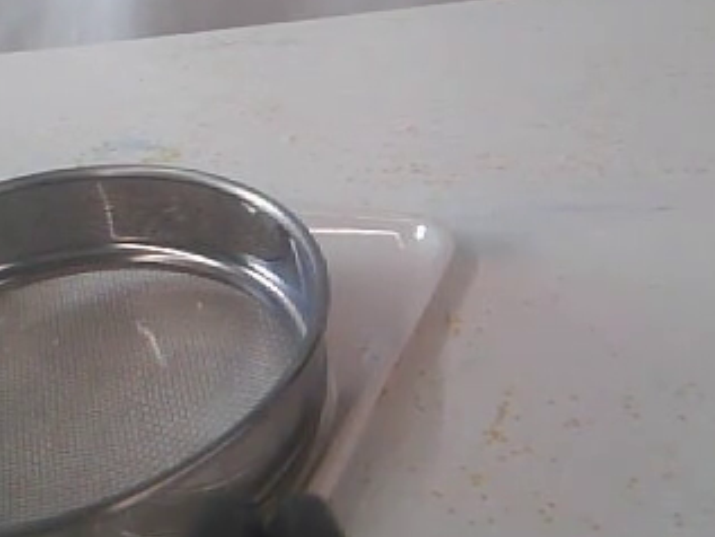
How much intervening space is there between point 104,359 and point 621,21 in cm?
36.8

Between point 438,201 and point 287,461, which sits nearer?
point 287,461

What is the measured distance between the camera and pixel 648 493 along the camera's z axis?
34.9 centimetres

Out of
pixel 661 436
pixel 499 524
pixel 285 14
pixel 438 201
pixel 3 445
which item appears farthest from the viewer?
pixel 285 14

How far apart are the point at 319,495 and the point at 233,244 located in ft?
0.404

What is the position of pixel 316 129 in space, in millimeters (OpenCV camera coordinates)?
(-22, -73, 587)

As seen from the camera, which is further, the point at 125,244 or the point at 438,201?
the point at 438,201

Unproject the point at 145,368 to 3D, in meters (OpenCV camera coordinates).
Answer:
(-0.082, 0.039, 0.425)

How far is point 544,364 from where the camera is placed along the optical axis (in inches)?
15.97

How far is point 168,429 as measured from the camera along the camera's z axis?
39.3 cm

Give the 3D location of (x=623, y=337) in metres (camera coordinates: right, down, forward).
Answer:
(0.095, 0.025, 0.412)

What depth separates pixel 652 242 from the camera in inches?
18.12

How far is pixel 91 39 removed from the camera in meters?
0.823

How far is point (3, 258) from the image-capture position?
0.463m

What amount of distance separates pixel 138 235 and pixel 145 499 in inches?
7.21

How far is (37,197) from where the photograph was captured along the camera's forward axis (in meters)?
0.452

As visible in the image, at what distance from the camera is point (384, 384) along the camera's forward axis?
0.401 metres

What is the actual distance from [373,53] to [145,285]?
256mm

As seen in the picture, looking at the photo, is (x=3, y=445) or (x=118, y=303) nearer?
(x=3, y=445)

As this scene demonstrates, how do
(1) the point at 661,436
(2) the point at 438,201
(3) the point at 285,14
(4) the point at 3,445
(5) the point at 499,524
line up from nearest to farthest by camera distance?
1. (5) the point at 499,524
2. (1) the point at 661,436
3. (4) the point at 3,445
4. (2) the point at 438,201
5. (3) the point at 285,14

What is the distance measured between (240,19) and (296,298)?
435mm

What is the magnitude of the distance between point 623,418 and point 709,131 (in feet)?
0.657

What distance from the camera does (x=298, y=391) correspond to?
35.0cm
